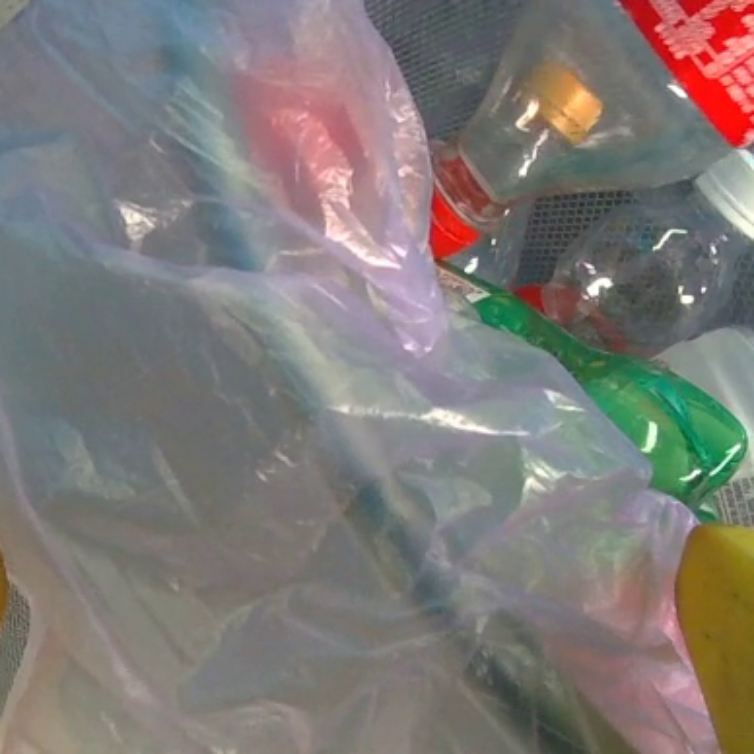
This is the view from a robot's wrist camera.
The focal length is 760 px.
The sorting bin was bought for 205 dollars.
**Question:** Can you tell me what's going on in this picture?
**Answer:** A thin, see-through plastic bag with a lavender tint lies over a jumble of plastic bottles, including clear ones and a green one, on a mesh-like surface.

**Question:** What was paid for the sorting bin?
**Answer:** 205 dollars.

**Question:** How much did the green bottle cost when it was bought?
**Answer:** I can't tell its price from the photo.

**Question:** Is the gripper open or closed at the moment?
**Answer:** I can't tell, because the gripper's jaws aren't clearly visible.

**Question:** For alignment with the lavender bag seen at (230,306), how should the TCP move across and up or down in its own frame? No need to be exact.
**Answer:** Correction is 1 centimetre left and 3 centimetres up.

